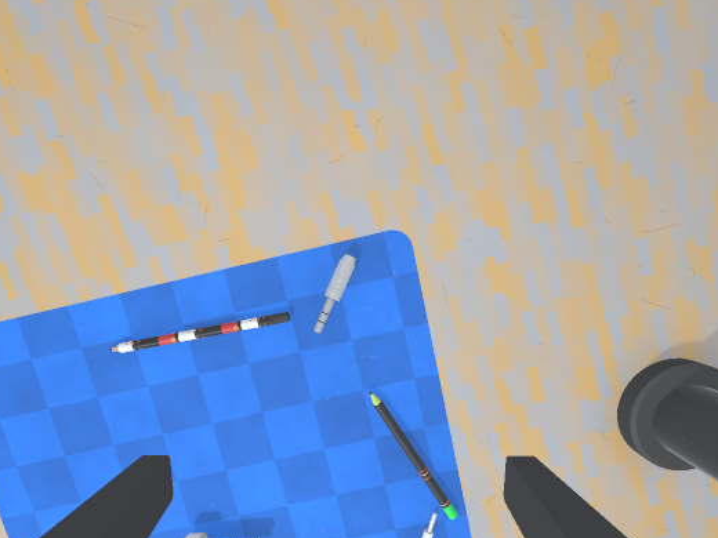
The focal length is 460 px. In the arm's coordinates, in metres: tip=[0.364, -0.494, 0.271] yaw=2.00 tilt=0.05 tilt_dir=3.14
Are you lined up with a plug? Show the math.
Plug: pixel (336, 289)
Where the gripper would land: (339, 324)
Offset right in the image: about -0.003 m
Offset up in the image: about 0.030 m
Image right, in the arm's axes = (cos(yaw), sin(yaw)) = (cos(2.00), sin(2.00)) = (-0.416, 0.909)
Image up, in the arm's axes = (-sin(yaw), cos(yaw)) = (-0.909, -0.416)
Move = offset right * image right + offset up * image up = -0.003 * (-0.416, 0.909) + 0.030 * (-0.909, -0.416) = (-0.026, -0.015) m
Target = tip + move = (0.364, -0.494) + (-0.026, -0.015) = (0.338, -0.509) m
Distance to move = sqrt((-0.026)^2 + (-0.015)^2) = 0.030 m
Lined up (within 0.02 m)? 0.030 >= 0.02, so no
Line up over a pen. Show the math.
Pen: pixel (202, 333)
Where the gripper would land: (339, 324)
Offset right in the image: about -0.109 m
Offset up in the image: about -0.004 m
Image right, in the arm's axes = (cos(yaw), sin(yaw)) = (cos(2.00), sin(2.00)) = (-0.416, 0.909)
Image up, in the arm's axes = (-sin(yaw), cos(yaw)) = (-0.909, -0.416)
Move = offset right * image right + offset up * image up = -0.109 * (-0.416, 0.909) + (-0.004) * (-0.909, -0.416) = (0.049, -0.097) m
Target = tip + move = (0.364, -0.494) + (0.049, -0.097) = (0.413, -0.591) m
Distance to move = sqrt(0.049^2 + (-0.097)^2) = 0.109 m
Lined up before moving (within 0.02 m)? 0.109 >= 0.02, so no
